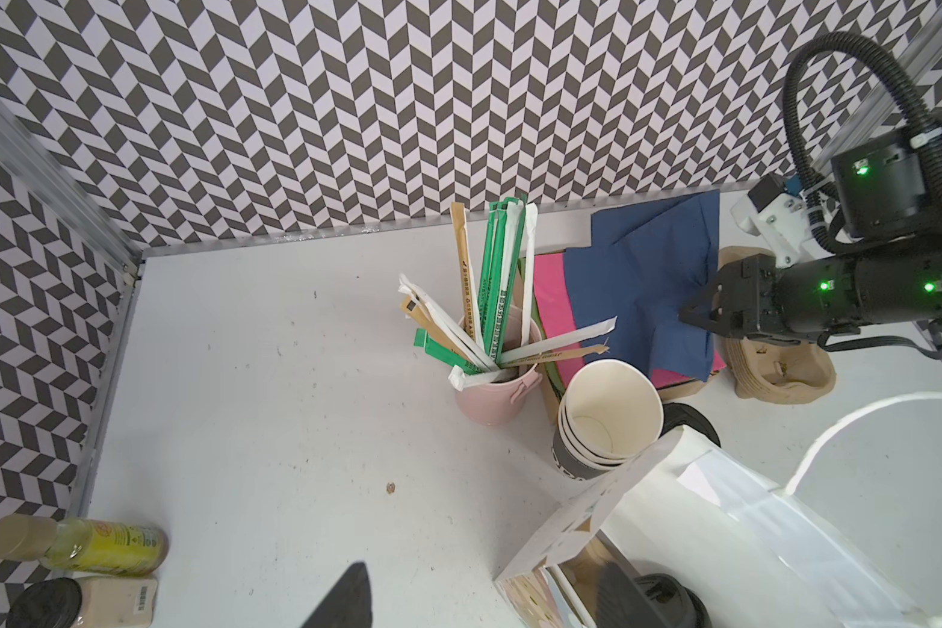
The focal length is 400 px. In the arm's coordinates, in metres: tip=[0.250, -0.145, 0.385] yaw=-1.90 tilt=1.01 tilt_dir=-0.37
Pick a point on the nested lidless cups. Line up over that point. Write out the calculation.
Nested lidless cups: at (610, 419)
Where the gripper would land: (443, 601)
Gap right in the image ≈ 0.171 m
Gap up in the image ≈ 0.151 m
Image right, in the arm's axes = (cos(yaw), sin(yaw)) = (cos(-1.90), sin(-1.90)) = (-0.323, -0.946)
Image up, in the arm's axes = (-sin(yaw), cos(yaw)) = (0.946, -0.323)
Move = gap right · image right + gap up · image up = 0.171 · (-0.323, -0.946) + 0.151 · (0.946, -0.323) = (0.088, -0.211) m
Target = tip + move = (0.250, -0.145) + (0.088, -0.211) = (0.338, -0.356) m
Distance to move = √(0.088² + (-0.211)²) = 0.229 m
Already lined up (within 0.02 m)? 0.229 ≥ 0.02, so no
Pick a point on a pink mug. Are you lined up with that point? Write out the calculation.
Pink mug: at (493, 395)
Where the gripper would land: (443, 601)
Gap right in the image ≈ 0.050 m
Gap up in the image ≈ 0.176 m
Image right, in the arm's axes = (cos(yaw), sin(yaw)) = (cos(-1.90), sin(-1.90)) = (-0.323, -0.946)
Image up, in the arm's axes = (-sin(yaw), cos(yaw)) = (0.946, -0.323)
Move = gap right · image right + gap up · image up = 0.050 · (-0.323, -0.946) + 0.176 · (0.946, -0.323) = (0.150, -0.104) m
Target = tip + move = (0.250, -0.145) + (0.150, -0.104) = (0.400, -0.249) m
Distance to move = √(0.150² + (-0.104)²) = 0.183 m
Lined up (within 0.02 m)? 0.183 ≥ 0.02, so no
